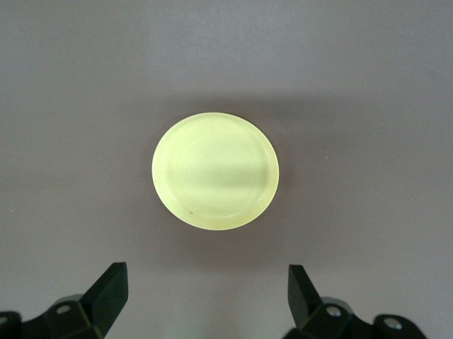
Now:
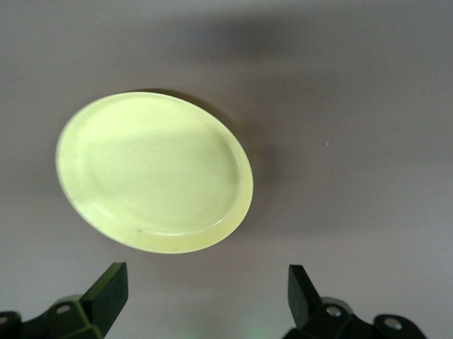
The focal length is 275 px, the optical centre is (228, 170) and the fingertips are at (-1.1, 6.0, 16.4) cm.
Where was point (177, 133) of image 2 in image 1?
[233, 141]
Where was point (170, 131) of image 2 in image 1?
[229, 140]
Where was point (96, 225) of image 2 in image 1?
[165, 203]
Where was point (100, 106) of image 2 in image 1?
[190, 120]
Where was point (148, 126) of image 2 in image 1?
[216, 136]
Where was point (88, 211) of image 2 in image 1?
[161, 192]
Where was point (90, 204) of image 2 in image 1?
[163, 187]
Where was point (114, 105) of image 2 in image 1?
[198, 120]
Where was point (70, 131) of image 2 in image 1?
[167, 134]
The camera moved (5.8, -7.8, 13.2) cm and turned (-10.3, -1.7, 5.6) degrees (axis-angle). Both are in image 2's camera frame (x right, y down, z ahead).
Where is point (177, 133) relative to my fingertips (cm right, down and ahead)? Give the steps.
Same point in image 1: (233, 141)
Lens distortion: small
Corrected for the turn = (233, 141) rotated by (10.3, 1.7, -5.6) degrees = (236, 89)
Shift in x = 236 - 177 = 59 px
Pixels from centre = 236 - 228 = 8 px
Depth = (focal length * move right - pixels from centre * move ahead) / shift = (275 * 5.8 - 8 * 13.2) / 59 = (1595 - 105.6) / 59 = 1489.4 / 59 = 25.2 cm
Right of the camera = (x - centre x) * depth / focal length = (177 - 228) * 25.2 / 275 = -4.7 cm
Down from the camera = (y - centre y) * depth / focal length = (133 - 170) * 25.2 / 275 = -3.4 cm
Offset = (right, down, depth) - fingertips = (-4.7, -3.4, 25.2) - (-1.1, 6.0, 16.4) = (-3.6, -9.4, 8.8) cm
Would closing now pinch that exact spot? no
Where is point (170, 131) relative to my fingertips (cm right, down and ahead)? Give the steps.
Same point in image 1: (229, 140)
Lens distortion: small
Corrected for the turn = (229, 140) rotated by (10.3, 1.7, -5.6) degrees = (232, 88)
Shift in x = 232 - 170 = 62 px
Pixels from centre = 232 - 228 = 4 px
Depth = (focal length * move right - pixels from centre * move ahead) / shift = (275 * 5.8 - 4 * 13.2) / 62 = (1595 - 52.8) / 62 = 1542.2 / 62 = 24.9 cm
Right of the camera = (x - centre x) * depth / focal length = (170 - 228) * 24.9 / 275 = -5.3 cm
Down from the camera = (y - centre y) * depth / focal length = (131 - 170) * 24.9 / 275 = -3.5 cm
Offset = (right, down, depth) - fingertips = (-5.3, -3.5, 24.9) - (-1.1, 6.0, 16.4) = (-4.2, -9.5, 8.5) cm
Would closing now pinch that exact spot? no
